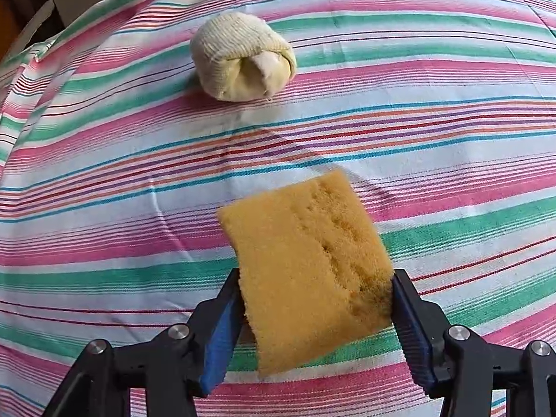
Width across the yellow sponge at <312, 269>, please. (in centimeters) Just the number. 5.6
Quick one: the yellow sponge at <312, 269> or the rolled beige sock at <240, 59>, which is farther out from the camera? rolled beige sock
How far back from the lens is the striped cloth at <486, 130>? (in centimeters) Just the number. 16.2
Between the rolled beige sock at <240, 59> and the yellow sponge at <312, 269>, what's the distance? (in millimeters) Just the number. 118
